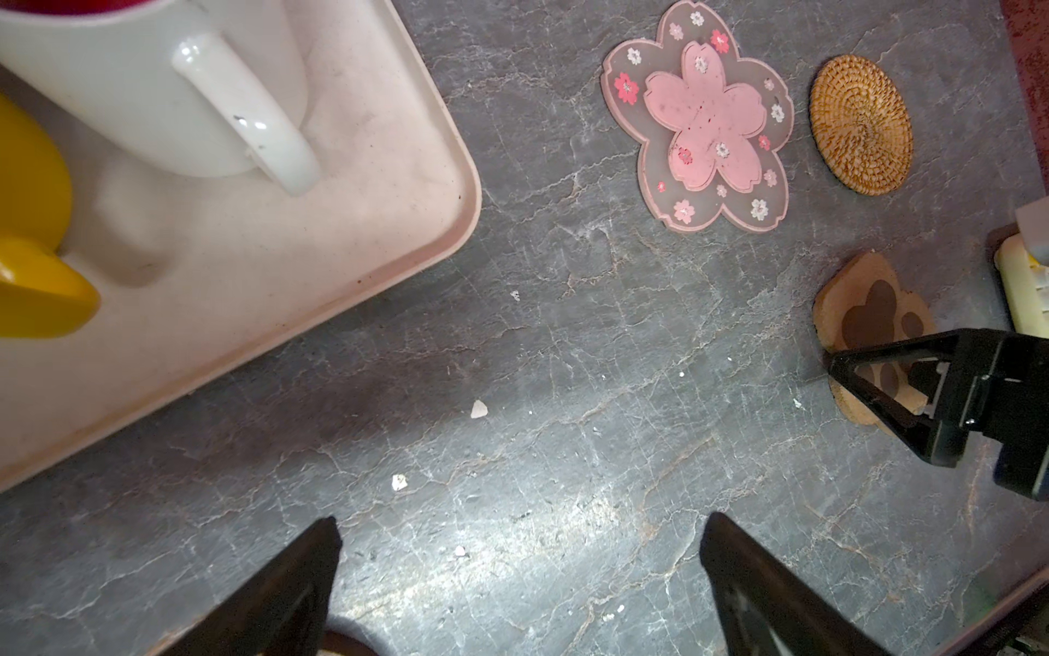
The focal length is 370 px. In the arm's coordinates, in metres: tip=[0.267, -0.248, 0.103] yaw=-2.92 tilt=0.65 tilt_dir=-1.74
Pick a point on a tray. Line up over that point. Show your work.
Tray: pixel (220, 265)
Spot straight below the gripper: (463, 460)
Offset right in the picture: about -0.107 m
Offset up in the picture: about 0.084 m
Picture right, in the arm's axes = (cos(yaw), sin(yaw)) = (cos(-2.92), sin(-2.92)) = (-0.976, -0.220)
Picture up, in the arm's axes = (-sin(yaw), cos(yaw)) = (0.220, -0.976)
Move = offset right * picture right + offset up * picture up = -0.107 * (-0.976, -0.220) + 0.084 * (0.220, -0.976) = (0.123, -0.058) m
Target = tip + move = (0.267, -0.248) + (0.123, -0.058) = (0.390, -0.306) m
Distance to move = sqrt(0.123^2 + (-0.058)^2) = 0.136 m
Lined up to begin with (within 0.02 m)? 0.136 >= 0.02, so no
